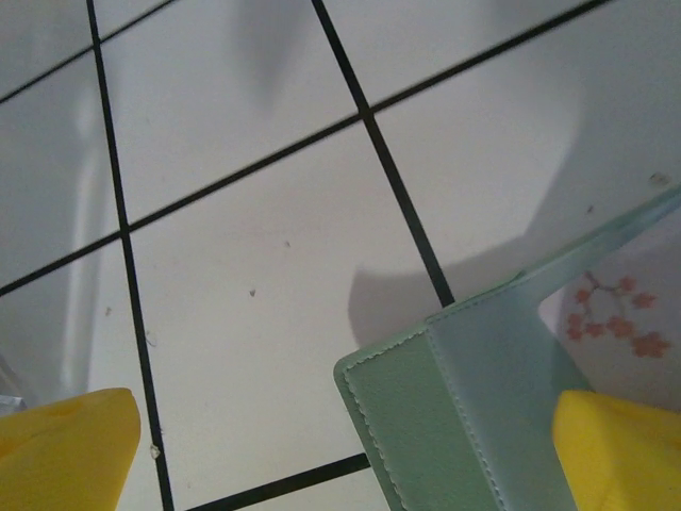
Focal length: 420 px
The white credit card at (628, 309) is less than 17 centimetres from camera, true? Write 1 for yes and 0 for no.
1
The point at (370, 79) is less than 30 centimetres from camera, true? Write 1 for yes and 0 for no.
1
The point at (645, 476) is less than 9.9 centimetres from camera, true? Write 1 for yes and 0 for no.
1
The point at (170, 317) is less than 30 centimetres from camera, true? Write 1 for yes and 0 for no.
1
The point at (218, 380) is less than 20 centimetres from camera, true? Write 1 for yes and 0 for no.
1
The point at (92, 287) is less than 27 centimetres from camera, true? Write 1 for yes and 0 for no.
1
